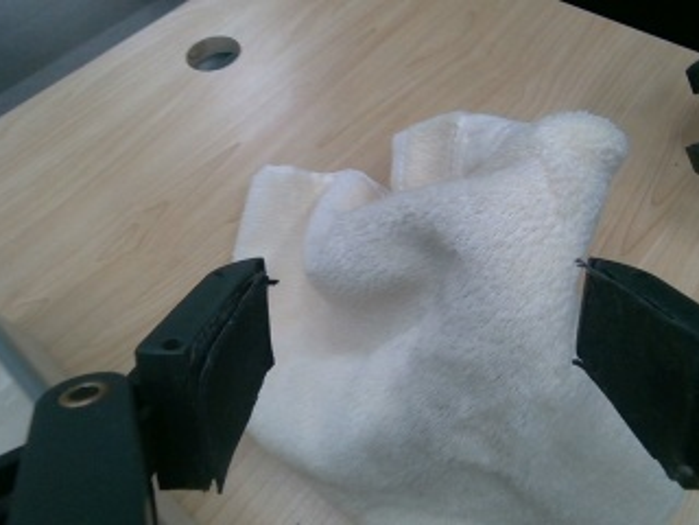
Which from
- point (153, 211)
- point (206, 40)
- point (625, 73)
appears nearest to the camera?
point (153, 211)

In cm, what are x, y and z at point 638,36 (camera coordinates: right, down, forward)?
(25.8, -20.1, 40.5)

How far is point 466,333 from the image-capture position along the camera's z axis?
18.6cm

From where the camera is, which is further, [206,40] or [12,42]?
[12,42]

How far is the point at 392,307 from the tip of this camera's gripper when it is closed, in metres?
0.106

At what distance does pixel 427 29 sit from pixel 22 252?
0.374 metres

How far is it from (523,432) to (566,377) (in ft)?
0.095

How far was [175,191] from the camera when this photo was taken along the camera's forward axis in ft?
1.171

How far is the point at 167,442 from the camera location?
0.071 m

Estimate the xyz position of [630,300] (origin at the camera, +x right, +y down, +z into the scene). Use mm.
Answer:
(50, 7, 82)

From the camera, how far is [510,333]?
179 mm

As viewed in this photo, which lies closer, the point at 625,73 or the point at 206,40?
the point at 625,73

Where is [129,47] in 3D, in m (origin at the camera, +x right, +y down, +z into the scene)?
(-0.203, -0.199, 0.448)

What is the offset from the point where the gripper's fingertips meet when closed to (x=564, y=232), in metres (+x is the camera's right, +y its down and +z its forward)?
(0.065, -0.019, 0.062)

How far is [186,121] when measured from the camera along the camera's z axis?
0.393 m

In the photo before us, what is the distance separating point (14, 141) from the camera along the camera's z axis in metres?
0.395

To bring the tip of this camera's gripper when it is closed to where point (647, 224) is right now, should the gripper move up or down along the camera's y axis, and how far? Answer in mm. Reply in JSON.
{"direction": "up", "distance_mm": 33}

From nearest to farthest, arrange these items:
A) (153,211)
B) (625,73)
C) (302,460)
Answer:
(302,460)
(153,211)
(625,73)

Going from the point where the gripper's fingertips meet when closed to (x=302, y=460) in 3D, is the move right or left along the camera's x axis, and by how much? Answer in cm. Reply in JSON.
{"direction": "left", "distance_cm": 3.8}

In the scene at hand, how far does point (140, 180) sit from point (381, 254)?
0.237 meters

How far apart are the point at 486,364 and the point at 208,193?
0.248 metres

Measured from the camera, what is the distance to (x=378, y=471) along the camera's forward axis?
0.699ft

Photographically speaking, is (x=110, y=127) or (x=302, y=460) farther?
(x=110, y=127)

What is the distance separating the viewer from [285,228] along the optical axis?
0.313m

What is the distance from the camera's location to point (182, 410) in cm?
6.9

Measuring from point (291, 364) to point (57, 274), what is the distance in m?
0.185

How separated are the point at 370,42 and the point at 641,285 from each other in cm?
40.1
